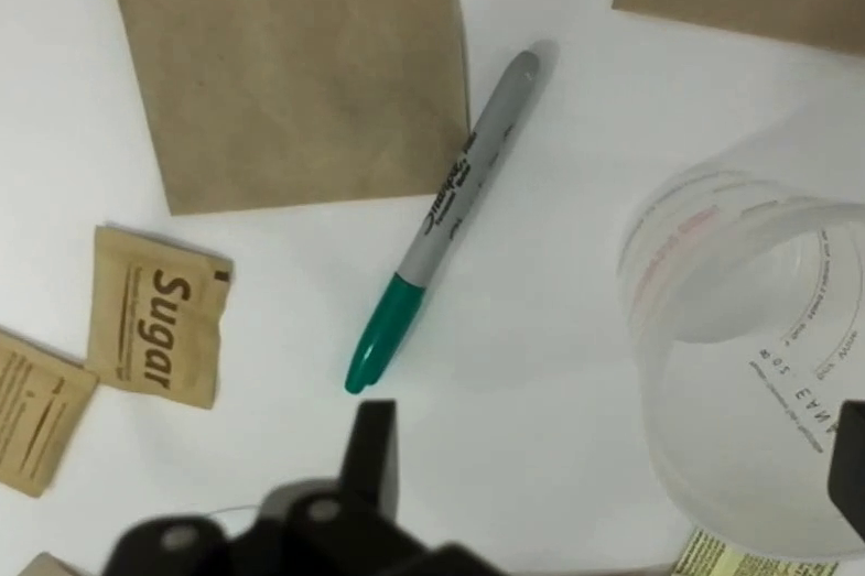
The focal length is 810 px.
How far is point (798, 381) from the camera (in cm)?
26.5
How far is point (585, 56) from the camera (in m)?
0.263
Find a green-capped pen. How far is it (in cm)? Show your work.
Position in the image: (441, 221)
Edges: (351, 394), (536, 53)
Span in pixels = √((536 − 351)² + (394 − 53)²) = 388 px
Real span ≈ 13.6 cm
Depth = focal length × real span / span in pixels = 810 × 13.6 / 388 = 28.4 cm
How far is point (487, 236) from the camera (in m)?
0.286
